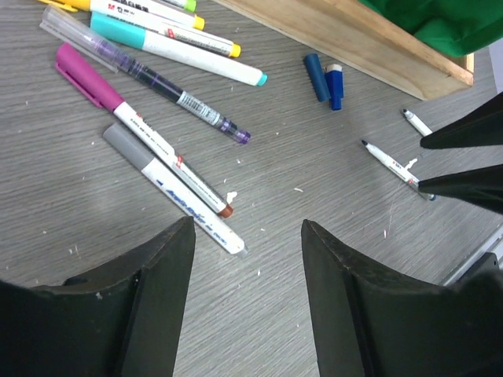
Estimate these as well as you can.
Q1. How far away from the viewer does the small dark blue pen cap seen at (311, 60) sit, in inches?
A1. 10.5 inches

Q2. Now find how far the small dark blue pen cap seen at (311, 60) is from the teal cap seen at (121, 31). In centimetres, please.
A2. 15.5 centimetres

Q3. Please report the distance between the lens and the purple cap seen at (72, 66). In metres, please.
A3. 0.169 metres

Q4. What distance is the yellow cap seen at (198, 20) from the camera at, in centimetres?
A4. 21.0 centimetres

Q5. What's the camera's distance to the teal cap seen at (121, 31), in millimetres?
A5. 184 millimetres

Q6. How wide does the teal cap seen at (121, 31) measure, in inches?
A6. 0.5 inches

